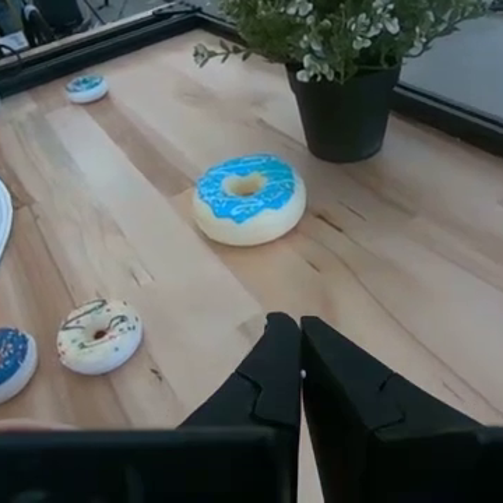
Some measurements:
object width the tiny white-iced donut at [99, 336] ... 4.8 cm
